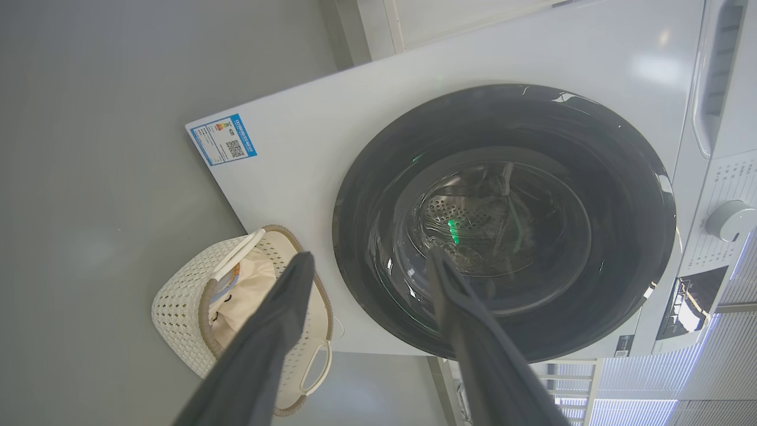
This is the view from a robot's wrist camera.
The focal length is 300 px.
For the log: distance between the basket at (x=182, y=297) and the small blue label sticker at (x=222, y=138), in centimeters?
23.4
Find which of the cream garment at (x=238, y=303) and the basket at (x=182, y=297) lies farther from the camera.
cream garment
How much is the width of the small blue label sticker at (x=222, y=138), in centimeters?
6.2
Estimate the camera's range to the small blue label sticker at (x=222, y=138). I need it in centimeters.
44.5
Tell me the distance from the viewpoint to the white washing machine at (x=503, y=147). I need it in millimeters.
368
